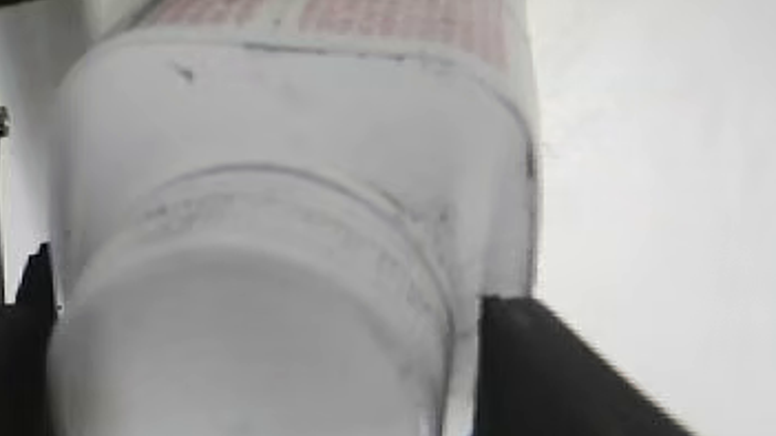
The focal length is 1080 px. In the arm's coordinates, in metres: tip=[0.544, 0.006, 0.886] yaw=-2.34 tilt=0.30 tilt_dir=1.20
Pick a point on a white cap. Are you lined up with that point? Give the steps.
White cap: at (253, 428)
Spot straight below the gripper: (258, 381)
Gap right in the image: about 0.004 m
Gap up in the image: about 0.014 m, after correcting for the viewing angle (in raw pixels, the point is below the landing spot)
Image right, in the arm's axes = (cos(yaw), sin(yaw)) = (cos(-2.34), sin(-2.34)) = (-0.696, -0.718)
Image up, in the arm's axes = (-sin(yaw), cos(yaw)) = (0.718, -0.696)
Move = gap right * image right + gap up * image up = 0.004 * (-0.696, -0.718) + 0.014 * (0.718, -0.696) = (0.007, -0.013) m
Target = tip + move = (0.544, 0.006) + (0.007, -0.013) = (0.551, -0.007) m
Distance to move = sqrt(0.007^2 + (-0.013)^2) = 0.015 m
Lined up (within 0.02 m)? 0.015 < 0.02, so yes
